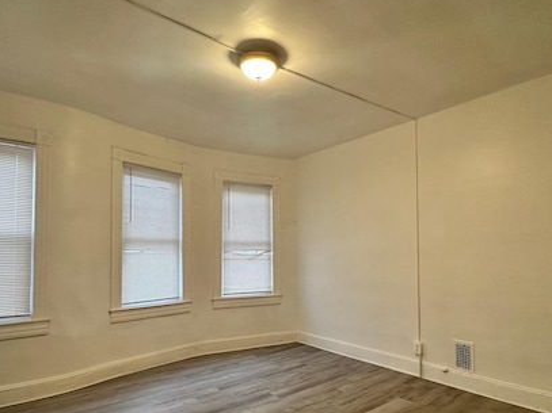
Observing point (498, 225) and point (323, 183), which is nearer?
point (498, 225)

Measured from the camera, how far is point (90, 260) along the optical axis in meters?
3.29

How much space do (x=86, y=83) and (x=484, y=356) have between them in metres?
4.00

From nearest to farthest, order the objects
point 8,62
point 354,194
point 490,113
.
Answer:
point 8,62, point 490,113, point 354,194

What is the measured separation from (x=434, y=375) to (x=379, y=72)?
9.02 feet

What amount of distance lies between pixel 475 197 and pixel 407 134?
978mm

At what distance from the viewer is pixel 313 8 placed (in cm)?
203

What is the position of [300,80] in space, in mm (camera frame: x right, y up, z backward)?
(197, 969, -2843)

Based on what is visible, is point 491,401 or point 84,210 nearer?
point 491,401

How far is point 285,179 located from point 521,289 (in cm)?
309

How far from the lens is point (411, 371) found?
10.8ft

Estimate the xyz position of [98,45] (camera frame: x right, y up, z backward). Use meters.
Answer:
(-1.14, 1.02, -2.37)

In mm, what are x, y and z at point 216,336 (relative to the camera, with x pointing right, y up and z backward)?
(-744, -1653, -4200)

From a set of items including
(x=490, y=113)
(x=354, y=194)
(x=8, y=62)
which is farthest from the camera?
(x=354, y=194)

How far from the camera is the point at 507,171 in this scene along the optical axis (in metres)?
2.89

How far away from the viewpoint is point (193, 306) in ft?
13.4

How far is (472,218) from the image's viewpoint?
121 inches

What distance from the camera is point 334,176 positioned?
4441 mm

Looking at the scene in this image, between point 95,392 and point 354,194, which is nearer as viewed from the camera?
point 95,392

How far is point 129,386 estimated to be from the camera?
3060mm

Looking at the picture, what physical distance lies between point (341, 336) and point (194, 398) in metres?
1.98

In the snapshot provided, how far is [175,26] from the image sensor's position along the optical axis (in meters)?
2.20

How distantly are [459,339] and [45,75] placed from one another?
4.05m
